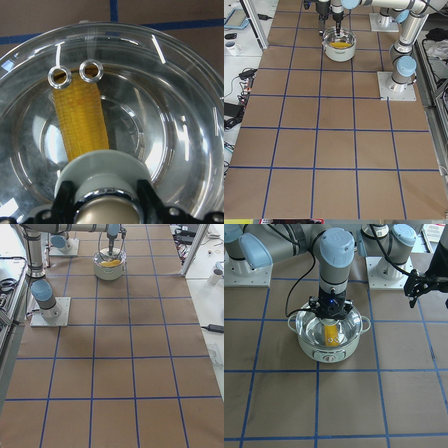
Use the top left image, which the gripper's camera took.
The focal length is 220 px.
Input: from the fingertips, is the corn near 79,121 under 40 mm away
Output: No
